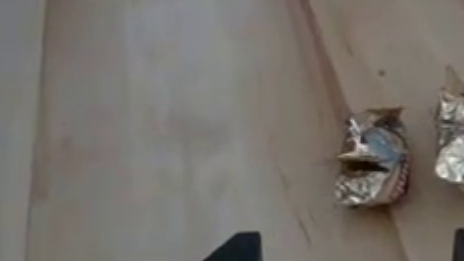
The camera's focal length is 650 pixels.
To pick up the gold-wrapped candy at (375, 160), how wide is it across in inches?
Somewhere near 1.0 inches.

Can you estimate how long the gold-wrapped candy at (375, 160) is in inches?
It's 1.4 inches long.

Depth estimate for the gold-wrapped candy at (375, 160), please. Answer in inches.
Somewhere near 8.9 inches.

